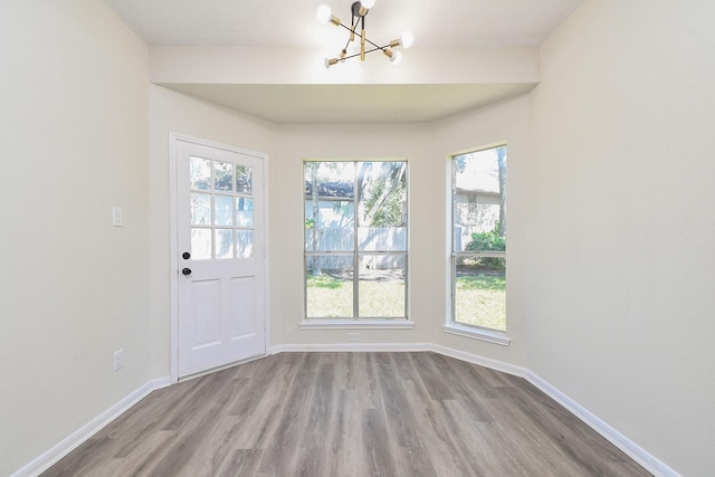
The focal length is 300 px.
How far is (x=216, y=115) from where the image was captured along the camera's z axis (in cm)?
285

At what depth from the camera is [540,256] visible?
8.26 feet

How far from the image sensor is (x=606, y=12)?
6.13 feet

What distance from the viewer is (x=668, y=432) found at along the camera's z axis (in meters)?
1.51

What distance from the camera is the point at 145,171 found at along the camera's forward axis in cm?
246

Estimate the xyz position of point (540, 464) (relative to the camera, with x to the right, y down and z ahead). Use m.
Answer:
(0.98, 1.20, 1.62)

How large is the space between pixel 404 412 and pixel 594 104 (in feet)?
7.85

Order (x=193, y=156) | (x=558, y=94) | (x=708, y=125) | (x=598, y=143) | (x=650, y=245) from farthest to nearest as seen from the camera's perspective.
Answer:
(x=193, y=156) > (x=558, y=94) > (x=598, y=143) > (x=650, y=245) > (x=708, y=125)

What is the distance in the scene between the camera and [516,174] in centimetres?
275

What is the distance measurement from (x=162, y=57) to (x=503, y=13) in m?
2.66

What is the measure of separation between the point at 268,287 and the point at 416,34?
2668 millimetres

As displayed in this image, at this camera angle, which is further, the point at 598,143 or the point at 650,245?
the point at 598,143

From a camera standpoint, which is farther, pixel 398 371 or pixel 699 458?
pixel 398 371

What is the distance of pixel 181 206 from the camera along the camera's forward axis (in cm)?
263

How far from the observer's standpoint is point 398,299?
3451 mm

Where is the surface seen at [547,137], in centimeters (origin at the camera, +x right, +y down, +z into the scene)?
(152, -80, 242)

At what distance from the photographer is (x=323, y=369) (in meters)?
2.83

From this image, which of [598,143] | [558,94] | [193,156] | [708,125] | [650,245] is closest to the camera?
[708,125]

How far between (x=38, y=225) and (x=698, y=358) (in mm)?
3300

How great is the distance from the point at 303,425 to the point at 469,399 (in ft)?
4.07

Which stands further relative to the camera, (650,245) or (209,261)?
(209,261)

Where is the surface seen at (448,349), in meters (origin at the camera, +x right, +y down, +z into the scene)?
(0.96, 1.16, 3.20)

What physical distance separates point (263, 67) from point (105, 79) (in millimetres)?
1087
